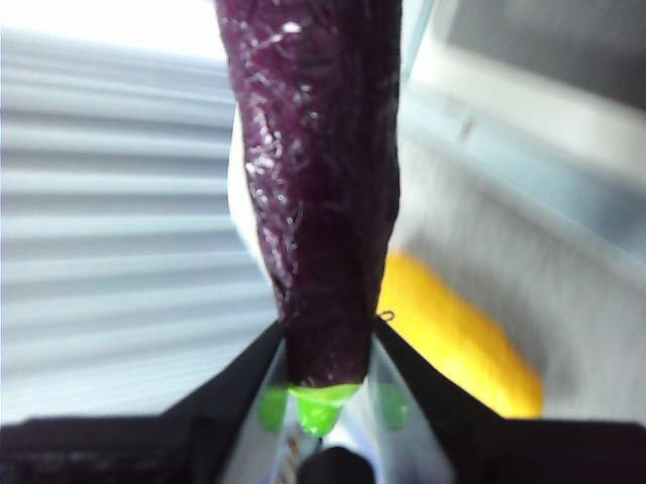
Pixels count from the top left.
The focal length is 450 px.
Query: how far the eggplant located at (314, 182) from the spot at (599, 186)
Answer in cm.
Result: The distance is about 15.4 cm.
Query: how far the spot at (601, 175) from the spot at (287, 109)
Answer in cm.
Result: The distance is about 16.0 cm.
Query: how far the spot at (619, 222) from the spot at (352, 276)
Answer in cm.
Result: The distance is about 13.9 cm.
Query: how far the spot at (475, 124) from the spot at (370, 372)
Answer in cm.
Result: The distance is about 17.4 cm.
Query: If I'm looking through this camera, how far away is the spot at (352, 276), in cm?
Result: Looks like 10.5 cm.
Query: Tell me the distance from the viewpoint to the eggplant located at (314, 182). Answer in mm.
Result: Roughly 92 mm.
